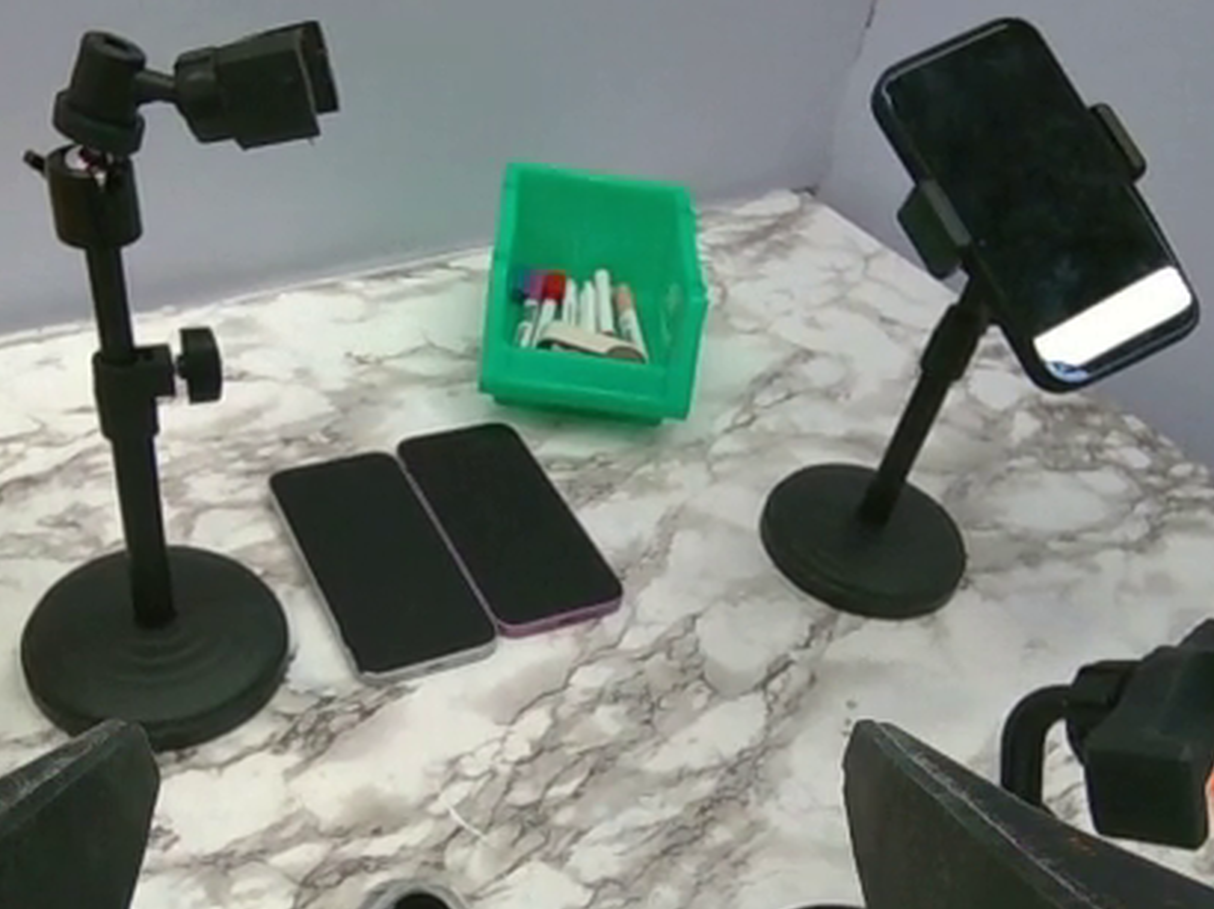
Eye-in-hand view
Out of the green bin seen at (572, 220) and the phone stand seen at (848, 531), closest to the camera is the phone stand.
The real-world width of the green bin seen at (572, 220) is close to 0.123 metres.
